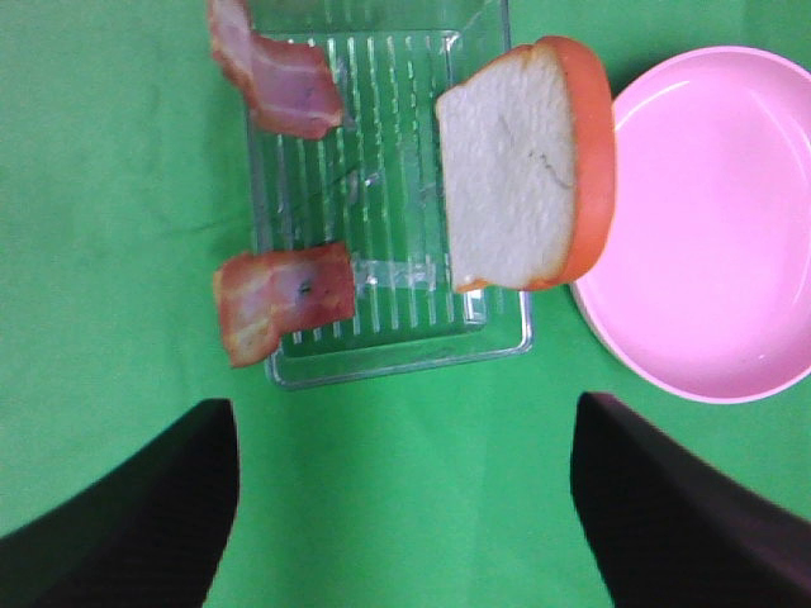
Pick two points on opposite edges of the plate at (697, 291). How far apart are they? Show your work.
True size ≈ 19.9 cm
Edges: (691, 51), (691, 398)
Size in pixels = 398 - 51 = 347 px
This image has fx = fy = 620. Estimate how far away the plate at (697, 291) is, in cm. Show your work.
Distance = focal length * true size / size in pixels = 620 * 19.9 / 347 = 35.6 cm
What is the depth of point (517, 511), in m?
0.372
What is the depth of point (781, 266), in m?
0.399
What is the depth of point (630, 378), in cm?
38.9
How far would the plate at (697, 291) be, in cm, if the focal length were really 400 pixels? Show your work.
Distance = focal length * true size / size in pixels = 400 * 19.9 / 347 = 22.9 cm
